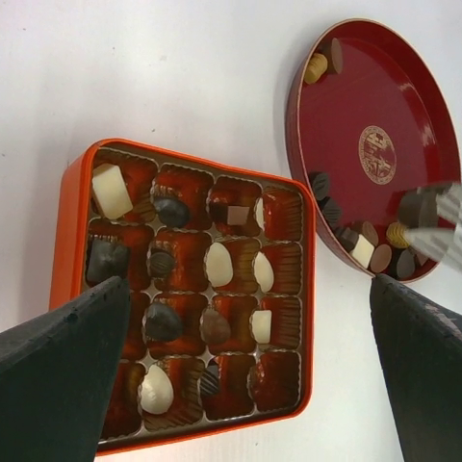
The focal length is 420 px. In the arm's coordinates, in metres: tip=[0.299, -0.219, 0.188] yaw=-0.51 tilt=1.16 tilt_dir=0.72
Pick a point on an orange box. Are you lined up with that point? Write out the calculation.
Orange box: at (263, 371)
Spot straight below the gripper: (98, 292)
Error right in the picture ≈ 0.118 m
Error up in the picture ≈ -0.061 m
Picture right, in the arm's axes = (cos(yaw), sin(yaw)) = (cos(-0.51), sin(-0.51)) = (0.873, -0.488)
Picture up, in the arm's axes = (-sin(yaw), cos(yaw)) = (0.488, 0.873)
Move = error right * picture right + error up * picture up = 0.118 * (0.873, -0.488) + (-0.061) * (0.488, 0.873) = (0.073, -0.111) m
Goal = tip + move = (0.299, -0.219) + (0.073, -0.111) = (0.372, -0.330) m
Length of the move = sqrt(0.073^2 + (-0.111)^2) = 0.133 m
Lined up (within 0.02 m)? 0.133 >= 0.02, so no
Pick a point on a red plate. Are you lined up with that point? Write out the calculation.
Red plate: at (371, 130)
Spot straight below the gripper: (98, 292)
Error right in the picture ≈ 0.301 m
Error up in the picture ≈ 0.188 m
Picture right, in the arm's axes = (cos(yaw), sin(yaw)) = (cos(-0.51), sin(-0.51)) = (0.873, -0.488)
Picture up, in the arm's axes = (-sin(yaw), cos(yaw)) = (0.488, 0.873)
Move = error right * picture right + error up * picture up = 0.301 * (0.873, -0.488) + 0.188 * (0.488, 0.873) = (0.355, 0.017) m
Goal = tip + move = (0.299, -0.219) + (0.355, 0.017) = (0.654, -0.202) m
Length of the move = sqrt(0.355^2 + 0.017^2) = 0.355 m
Lined up (within 0.02 m)? 0.355 >= 0.02, so no
